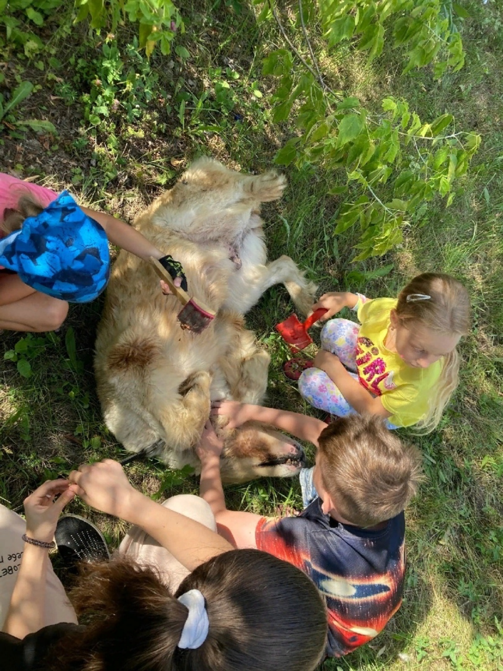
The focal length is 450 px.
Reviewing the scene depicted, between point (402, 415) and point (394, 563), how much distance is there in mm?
1011

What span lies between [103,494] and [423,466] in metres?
3.16

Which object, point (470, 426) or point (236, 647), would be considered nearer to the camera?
point (236, 647)

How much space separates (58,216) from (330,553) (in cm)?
225

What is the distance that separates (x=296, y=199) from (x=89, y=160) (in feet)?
6.00

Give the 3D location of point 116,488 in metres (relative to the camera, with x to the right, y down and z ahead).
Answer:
(-0.67, 0.76, 2.25)

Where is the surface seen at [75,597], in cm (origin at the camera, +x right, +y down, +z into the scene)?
(-69, 103, 178)

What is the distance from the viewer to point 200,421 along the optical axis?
3266mm

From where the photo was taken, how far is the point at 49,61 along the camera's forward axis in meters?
3.34

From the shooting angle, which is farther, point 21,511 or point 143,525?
point 21,511

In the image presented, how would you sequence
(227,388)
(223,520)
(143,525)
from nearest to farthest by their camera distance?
(143,525)
(223,520)
(227,388)

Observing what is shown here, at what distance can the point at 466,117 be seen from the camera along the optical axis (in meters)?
5.30

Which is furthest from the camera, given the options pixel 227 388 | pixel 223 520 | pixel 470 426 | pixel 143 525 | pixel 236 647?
pixel 470 426

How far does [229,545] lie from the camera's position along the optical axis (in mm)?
2314

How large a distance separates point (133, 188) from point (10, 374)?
173 centimetres

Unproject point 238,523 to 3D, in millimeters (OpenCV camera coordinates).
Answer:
(-89, 1256, 3023)

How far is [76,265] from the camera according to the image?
6.84ft

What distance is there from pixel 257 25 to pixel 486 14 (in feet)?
13.6

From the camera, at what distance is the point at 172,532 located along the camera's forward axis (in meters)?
2.24

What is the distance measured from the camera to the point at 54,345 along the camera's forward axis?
10.9 ft

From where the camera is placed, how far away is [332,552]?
2516 millimetres

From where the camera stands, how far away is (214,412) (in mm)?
3553

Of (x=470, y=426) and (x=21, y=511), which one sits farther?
(x=470, y=426)
